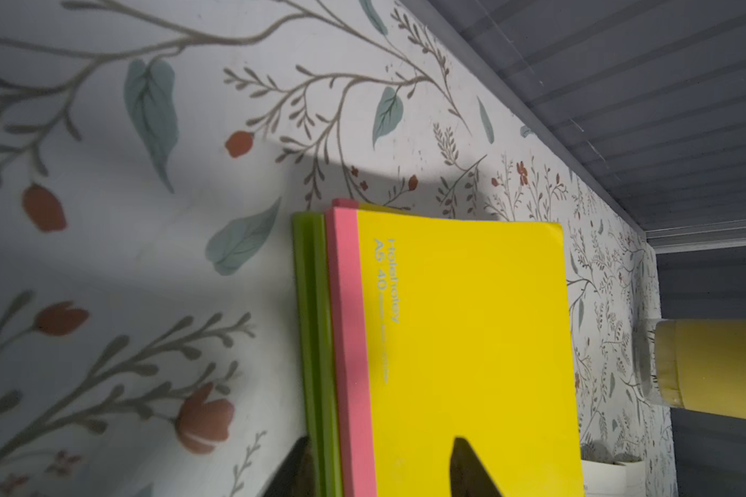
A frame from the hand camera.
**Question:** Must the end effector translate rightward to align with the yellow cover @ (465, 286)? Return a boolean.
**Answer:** True

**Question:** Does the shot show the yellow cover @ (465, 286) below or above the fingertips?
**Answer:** Above

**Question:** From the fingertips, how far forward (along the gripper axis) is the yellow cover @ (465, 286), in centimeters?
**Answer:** Approximately 6.9 cm

